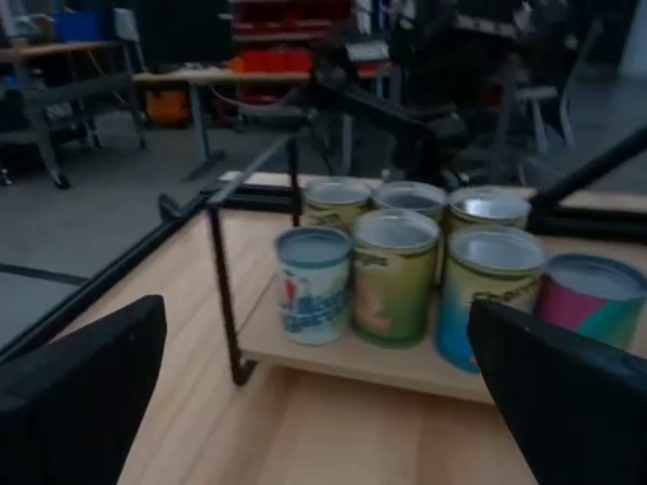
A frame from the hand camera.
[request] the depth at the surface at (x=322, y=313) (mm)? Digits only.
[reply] 374
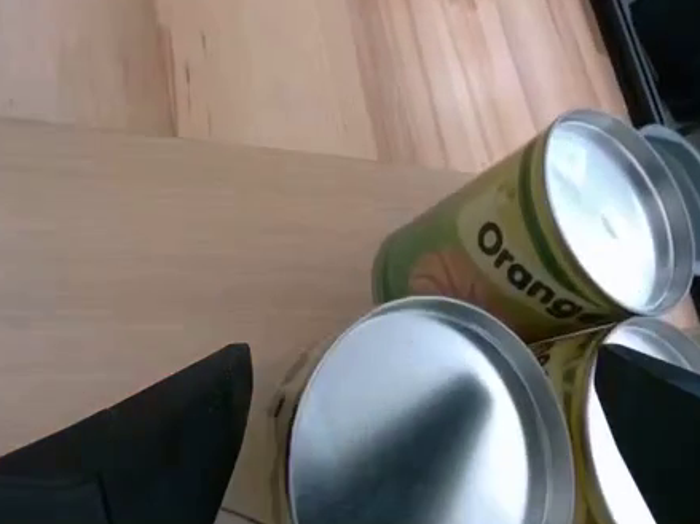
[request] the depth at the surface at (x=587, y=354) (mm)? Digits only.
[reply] 131
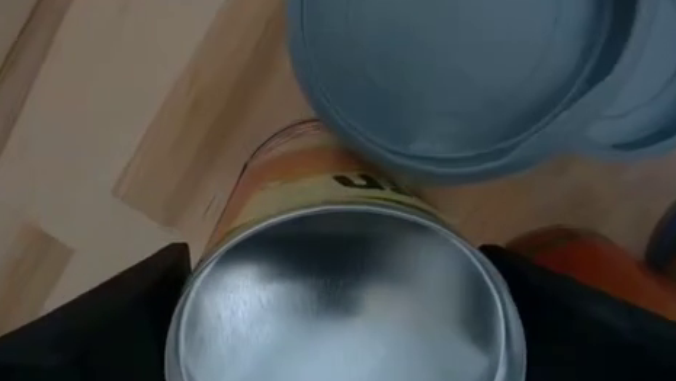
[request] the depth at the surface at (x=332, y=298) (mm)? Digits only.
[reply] 85
